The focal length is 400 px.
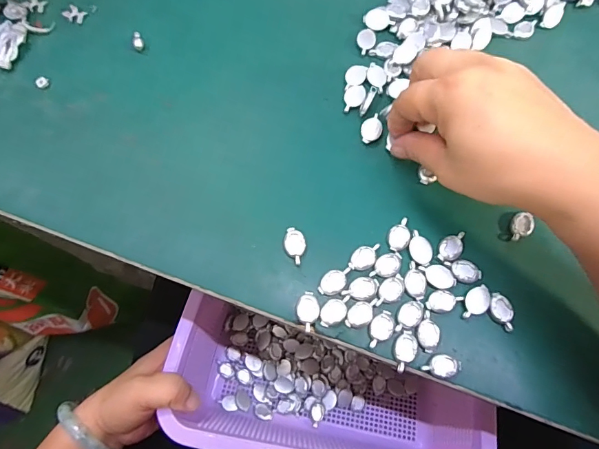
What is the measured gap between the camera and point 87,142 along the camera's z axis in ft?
0.88

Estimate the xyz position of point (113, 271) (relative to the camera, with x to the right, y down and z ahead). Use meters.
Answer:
(-0.344, 0.087, 0.735)

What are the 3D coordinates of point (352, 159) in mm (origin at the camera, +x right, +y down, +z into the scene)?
(37, -45, 276)

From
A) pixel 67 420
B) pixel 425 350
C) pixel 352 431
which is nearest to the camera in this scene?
pixel 425 350

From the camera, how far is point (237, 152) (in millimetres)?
268

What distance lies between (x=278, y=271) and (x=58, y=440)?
22.9 cm

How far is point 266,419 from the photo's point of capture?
0.37m

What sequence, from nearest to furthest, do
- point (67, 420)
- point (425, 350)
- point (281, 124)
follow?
point (425, 350) → point (281, 124) → point (67, 420)

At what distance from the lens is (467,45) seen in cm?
30.2

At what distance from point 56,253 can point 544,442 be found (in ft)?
2.24

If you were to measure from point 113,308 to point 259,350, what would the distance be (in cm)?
48.6

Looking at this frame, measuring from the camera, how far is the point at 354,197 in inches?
10.47

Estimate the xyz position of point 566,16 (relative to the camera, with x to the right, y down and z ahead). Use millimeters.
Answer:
(214, -166, 319)

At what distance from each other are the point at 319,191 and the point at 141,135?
126 mm

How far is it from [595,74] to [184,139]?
31.4 centimetres

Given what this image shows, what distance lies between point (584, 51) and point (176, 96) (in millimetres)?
315

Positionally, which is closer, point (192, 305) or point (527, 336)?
point (527, 336)

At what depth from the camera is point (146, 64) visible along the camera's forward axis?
28.7 centimetres

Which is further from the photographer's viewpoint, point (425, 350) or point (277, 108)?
point (277, 108)

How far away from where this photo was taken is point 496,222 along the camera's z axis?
0.27 metres

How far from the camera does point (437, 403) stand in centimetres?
38.4

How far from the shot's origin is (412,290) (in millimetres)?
246

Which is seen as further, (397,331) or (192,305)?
(192,305)
